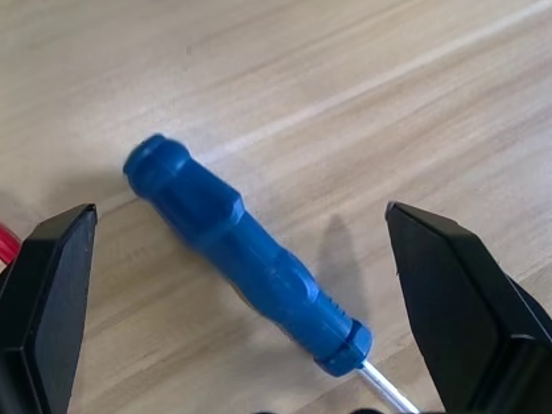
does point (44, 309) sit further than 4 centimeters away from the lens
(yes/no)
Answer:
Yes.
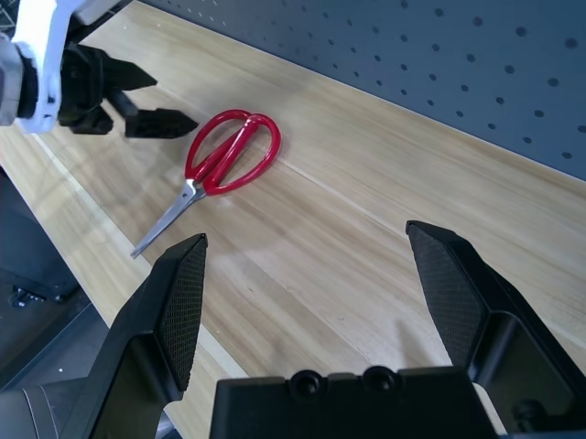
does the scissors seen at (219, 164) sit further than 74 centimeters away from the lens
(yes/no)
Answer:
No.
